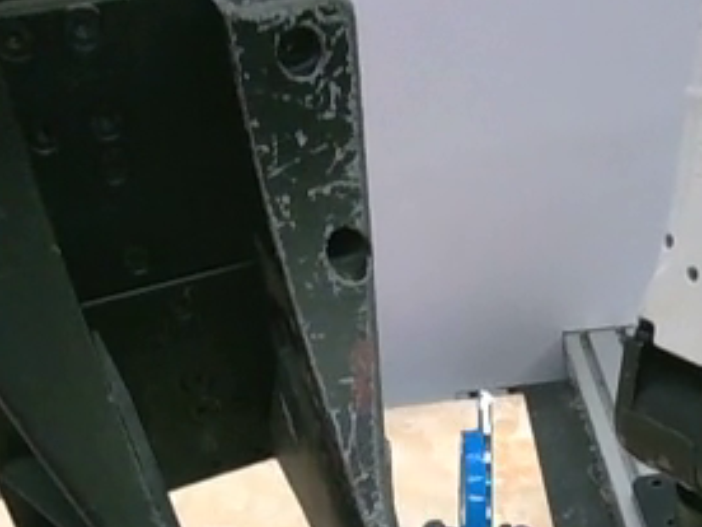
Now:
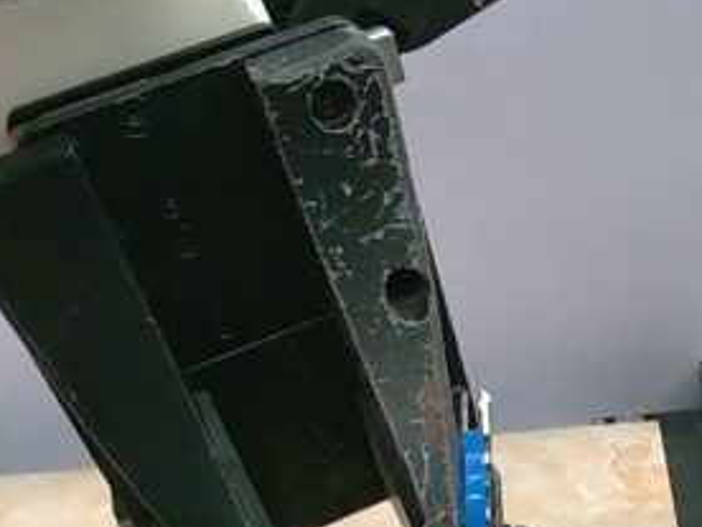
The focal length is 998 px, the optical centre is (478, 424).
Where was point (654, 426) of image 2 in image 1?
[520, 399]
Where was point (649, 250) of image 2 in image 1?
[510, 220]
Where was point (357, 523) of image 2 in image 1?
[215, 510]
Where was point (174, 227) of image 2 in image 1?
moved
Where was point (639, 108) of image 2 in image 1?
[497, 73]
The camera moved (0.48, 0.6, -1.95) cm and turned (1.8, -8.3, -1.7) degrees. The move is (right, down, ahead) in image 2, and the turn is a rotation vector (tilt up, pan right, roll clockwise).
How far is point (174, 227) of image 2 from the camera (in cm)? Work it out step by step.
Match in image 1: it moved, so can't triangulate
Depth ~ 16.7 cm
